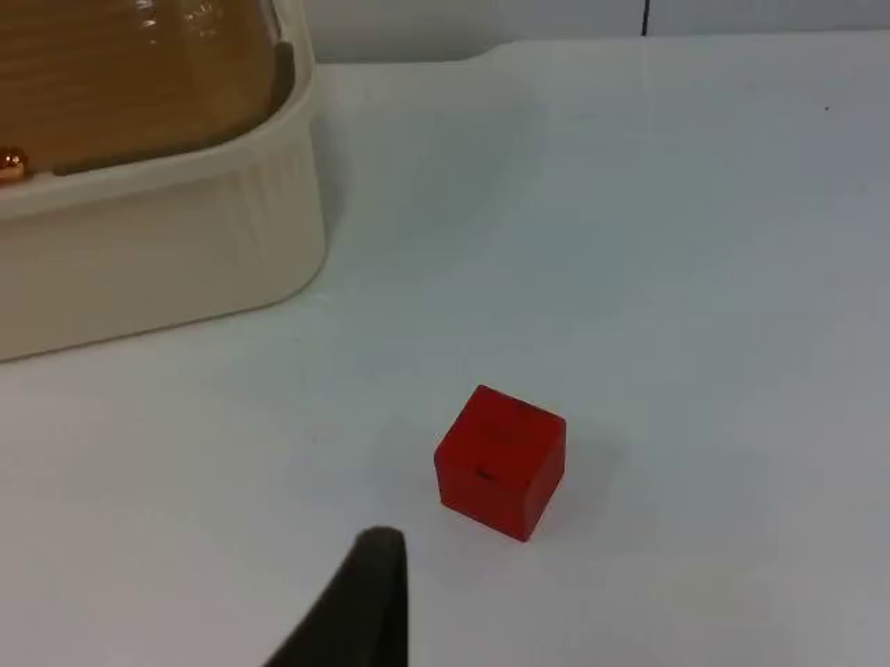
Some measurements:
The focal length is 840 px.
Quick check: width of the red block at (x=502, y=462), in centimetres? 6.5 cm
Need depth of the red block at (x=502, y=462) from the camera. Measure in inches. 15.7 in
